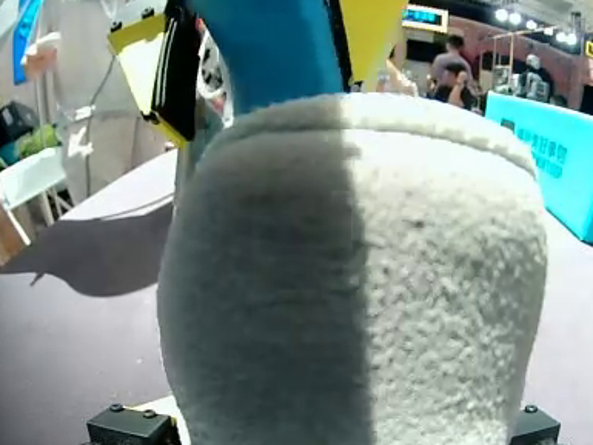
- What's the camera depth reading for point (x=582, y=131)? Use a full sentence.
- The camera sees point (x=582, y=131) at a depth of 25.4 centimetres.
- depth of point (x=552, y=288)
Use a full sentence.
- Point (x=552, y=288) is at a depth of 19.1 centimetres.
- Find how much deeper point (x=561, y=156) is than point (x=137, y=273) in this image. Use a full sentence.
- The depth gap between point (x=137, y=273) and the farther point (x=561, y=156) is 7.6 centimetres.
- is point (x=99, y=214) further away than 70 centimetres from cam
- Nope
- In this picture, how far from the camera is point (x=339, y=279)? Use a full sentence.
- The range from the camera to point (x=339, y=279) is 4.4 centimetres.
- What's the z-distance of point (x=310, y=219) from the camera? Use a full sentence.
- From the viewpoint of this photo, point (x=310, y=219) is 4.4 centimetres away.
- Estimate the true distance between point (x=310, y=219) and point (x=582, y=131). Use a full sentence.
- A straight line from point (x=310, y=219) to point (x=582, y=131) would be 40.0 centimetres long.
